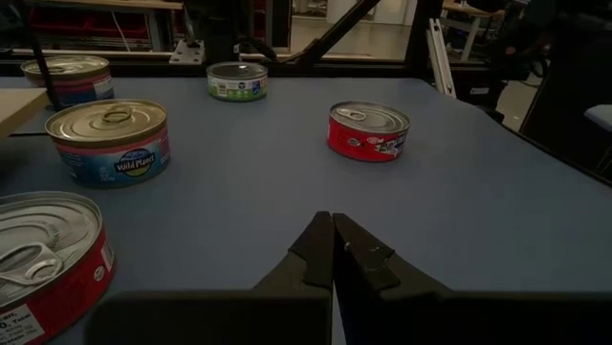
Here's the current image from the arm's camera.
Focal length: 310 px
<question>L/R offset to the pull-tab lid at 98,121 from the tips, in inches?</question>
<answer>left: 7.1</answer>
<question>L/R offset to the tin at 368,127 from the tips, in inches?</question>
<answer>right: 1.8</answer>
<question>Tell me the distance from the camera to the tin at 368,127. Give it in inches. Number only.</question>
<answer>11.6</answer>
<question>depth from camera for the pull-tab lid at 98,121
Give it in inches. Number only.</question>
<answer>9.8</answer>
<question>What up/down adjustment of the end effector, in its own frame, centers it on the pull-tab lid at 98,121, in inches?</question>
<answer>up: 0.5</answer>
